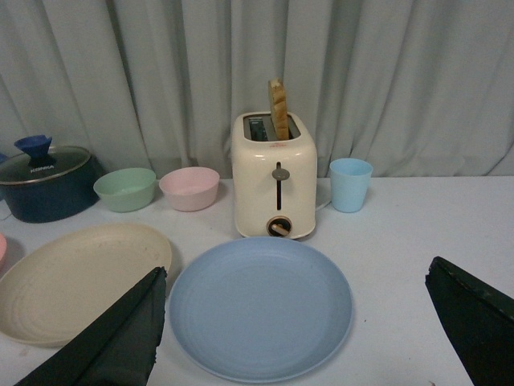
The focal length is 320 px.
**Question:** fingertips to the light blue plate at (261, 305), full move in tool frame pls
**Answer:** left: 0.3 cm, then down: 25.6 cm, then forward: 20.8 cm

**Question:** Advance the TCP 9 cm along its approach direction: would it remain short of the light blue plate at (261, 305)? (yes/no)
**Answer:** yes

